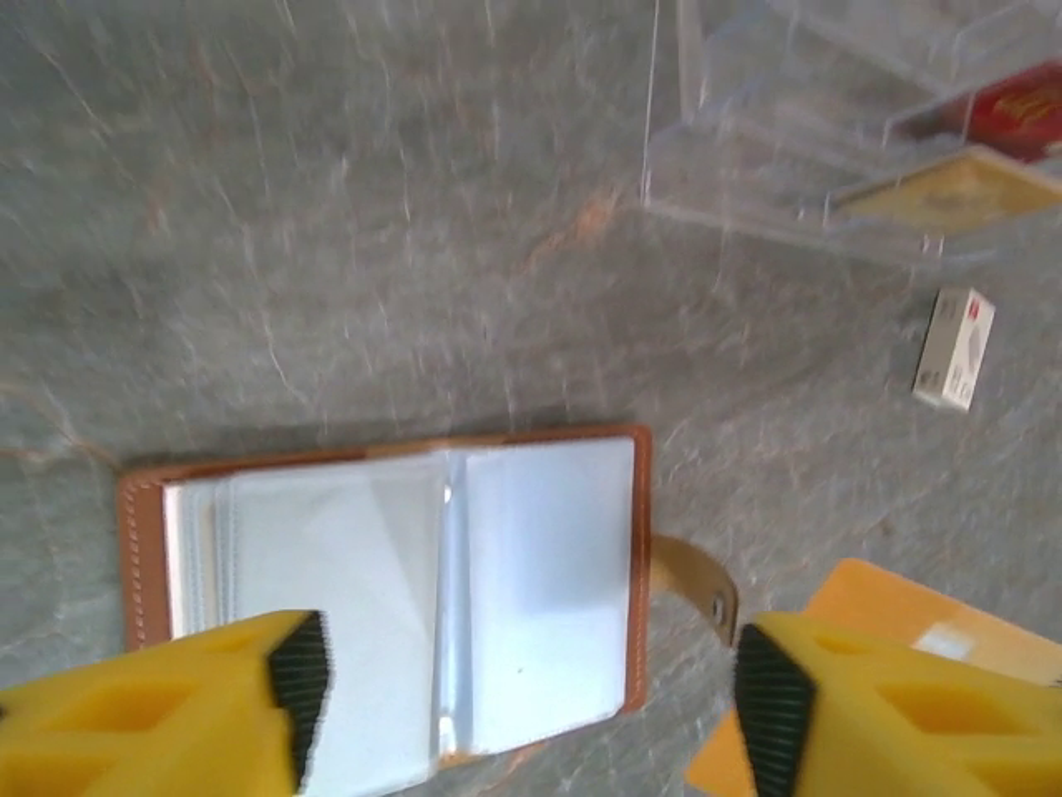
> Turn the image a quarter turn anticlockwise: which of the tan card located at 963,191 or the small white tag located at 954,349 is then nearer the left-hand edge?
the tan card
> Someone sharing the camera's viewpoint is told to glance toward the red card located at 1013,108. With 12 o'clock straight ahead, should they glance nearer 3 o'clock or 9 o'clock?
3 o'clock
